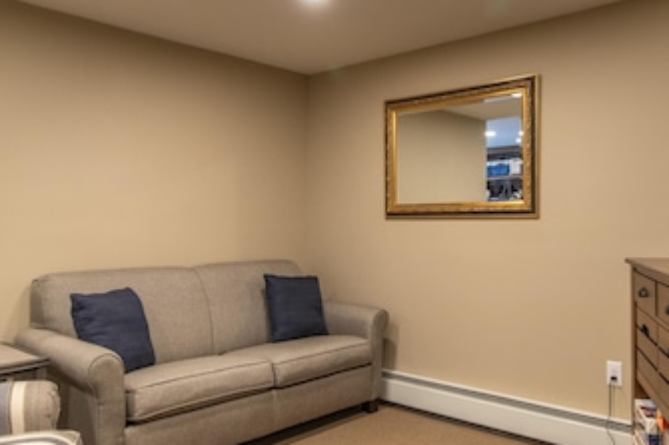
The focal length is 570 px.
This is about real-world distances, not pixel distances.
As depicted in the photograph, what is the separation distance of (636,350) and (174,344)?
2354mm

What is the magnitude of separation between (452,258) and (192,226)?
1693 millimetres

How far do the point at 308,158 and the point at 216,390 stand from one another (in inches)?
85.5

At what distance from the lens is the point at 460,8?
2.94 m

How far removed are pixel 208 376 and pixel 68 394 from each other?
604 mm

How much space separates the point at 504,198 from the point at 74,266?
2454mm

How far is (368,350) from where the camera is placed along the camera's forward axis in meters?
3.49

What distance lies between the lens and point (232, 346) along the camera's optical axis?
11.4ft

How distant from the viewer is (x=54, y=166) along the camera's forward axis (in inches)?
125

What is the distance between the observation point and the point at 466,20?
10.2 ft

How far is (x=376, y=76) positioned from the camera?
3964 millimetres

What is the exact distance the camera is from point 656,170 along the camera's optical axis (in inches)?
104

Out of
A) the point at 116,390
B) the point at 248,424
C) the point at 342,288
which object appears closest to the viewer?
the point at 116,390

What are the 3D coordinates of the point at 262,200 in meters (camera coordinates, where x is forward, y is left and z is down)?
(4.18, 0.51, -0.16)

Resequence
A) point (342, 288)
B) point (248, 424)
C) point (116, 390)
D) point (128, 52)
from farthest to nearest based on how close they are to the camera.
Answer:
point (342, 288) → point (128, 52) → point (248, 424) → point (116, 390)

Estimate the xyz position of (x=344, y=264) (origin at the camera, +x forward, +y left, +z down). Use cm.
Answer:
(417, -9, 31)

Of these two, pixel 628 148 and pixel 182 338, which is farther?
pixel 182 338

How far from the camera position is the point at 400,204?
381 cm

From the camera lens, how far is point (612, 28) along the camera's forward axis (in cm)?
281

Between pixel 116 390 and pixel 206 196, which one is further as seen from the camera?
pixel 206 196

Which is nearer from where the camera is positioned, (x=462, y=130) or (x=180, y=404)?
(x=180, y=404)

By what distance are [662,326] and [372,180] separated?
2399 mm

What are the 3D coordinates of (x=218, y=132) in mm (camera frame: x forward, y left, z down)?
(3911, 771, -608)
